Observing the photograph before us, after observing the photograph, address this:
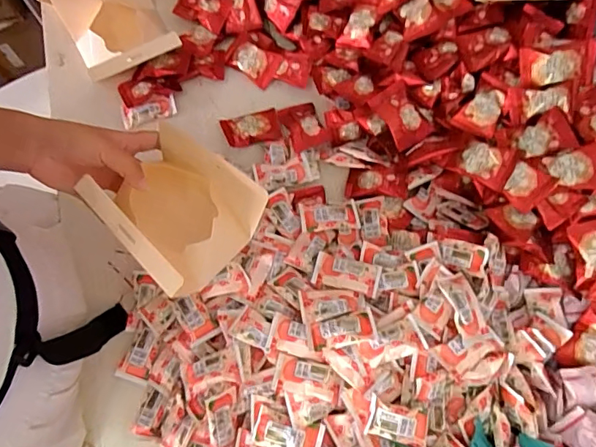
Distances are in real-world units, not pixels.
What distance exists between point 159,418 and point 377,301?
0.282 m

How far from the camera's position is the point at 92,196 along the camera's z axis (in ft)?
1.248

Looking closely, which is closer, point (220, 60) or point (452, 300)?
point (452, 300)

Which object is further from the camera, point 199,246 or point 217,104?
point 217,104

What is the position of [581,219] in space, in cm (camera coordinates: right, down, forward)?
(32.2, -0.5, 53.7)

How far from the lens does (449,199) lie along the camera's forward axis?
605 millimetres

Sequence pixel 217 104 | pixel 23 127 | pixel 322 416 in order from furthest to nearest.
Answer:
1. pixel 217 104
2. pixel 322 416
3. pixel 23 127

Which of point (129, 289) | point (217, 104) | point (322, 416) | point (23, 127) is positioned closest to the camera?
point (23, 127)

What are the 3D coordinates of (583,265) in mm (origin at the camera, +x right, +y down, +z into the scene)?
(316, 46, 526)

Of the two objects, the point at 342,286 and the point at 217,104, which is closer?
the point at 342,286

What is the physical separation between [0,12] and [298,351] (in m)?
1.136

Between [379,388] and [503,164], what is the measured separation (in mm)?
286

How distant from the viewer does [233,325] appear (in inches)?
20.80

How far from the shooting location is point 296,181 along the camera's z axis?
0.609m

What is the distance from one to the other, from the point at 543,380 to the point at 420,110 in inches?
13.55

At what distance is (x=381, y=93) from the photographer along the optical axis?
23.39 inches

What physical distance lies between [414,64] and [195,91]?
300 millimetres

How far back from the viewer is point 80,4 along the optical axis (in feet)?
2.058

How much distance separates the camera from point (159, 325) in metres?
0.552

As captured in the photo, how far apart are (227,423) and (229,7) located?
53.8cm

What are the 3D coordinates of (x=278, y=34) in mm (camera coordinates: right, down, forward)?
(-28, -274, 664)

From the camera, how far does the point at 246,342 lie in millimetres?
520

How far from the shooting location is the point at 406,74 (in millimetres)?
595
